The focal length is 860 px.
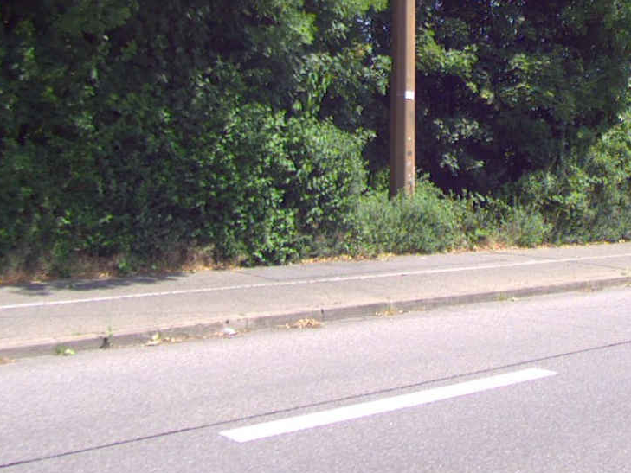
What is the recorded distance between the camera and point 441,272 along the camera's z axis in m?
12.6

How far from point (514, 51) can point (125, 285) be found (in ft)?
38.1

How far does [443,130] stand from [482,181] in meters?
1.44

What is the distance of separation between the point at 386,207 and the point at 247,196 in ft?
9.95

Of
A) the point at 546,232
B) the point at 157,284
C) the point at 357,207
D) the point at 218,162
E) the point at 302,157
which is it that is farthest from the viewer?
the point at 546,232

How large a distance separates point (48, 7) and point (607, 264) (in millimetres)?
9456

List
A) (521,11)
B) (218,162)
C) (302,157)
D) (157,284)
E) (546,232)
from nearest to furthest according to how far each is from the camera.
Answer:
(157,284) < (218,162) < (302,157) < (546,232) < (521,11)

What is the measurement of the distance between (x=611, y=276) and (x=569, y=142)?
6.68m

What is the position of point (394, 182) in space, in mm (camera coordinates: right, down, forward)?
(1492, -971, 15909)

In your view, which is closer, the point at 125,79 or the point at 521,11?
the point at 125,79

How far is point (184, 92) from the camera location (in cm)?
1258

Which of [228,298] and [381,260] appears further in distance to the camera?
[381,260]

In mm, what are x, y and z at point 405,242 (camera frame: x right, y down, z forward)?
(1640, 100, 15351)

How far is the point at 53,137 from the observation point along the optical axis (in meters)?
11.7

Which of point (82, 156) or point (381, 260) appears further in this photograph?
point (381, 260)

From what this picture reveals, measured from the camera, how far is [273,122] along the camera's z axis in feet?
44.5

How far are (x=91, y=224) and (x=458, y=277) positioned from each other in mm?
5170

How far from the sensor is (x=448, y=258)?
14503mm

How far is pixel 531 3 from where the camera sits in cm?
2074

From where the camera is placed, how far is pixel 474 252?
15.7 metres

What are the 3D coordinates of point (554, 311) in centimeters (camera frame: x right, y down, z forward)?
(288, 87, 1021)

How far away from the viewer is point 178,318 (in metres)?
9.01

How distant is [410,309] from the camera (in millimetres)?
10524
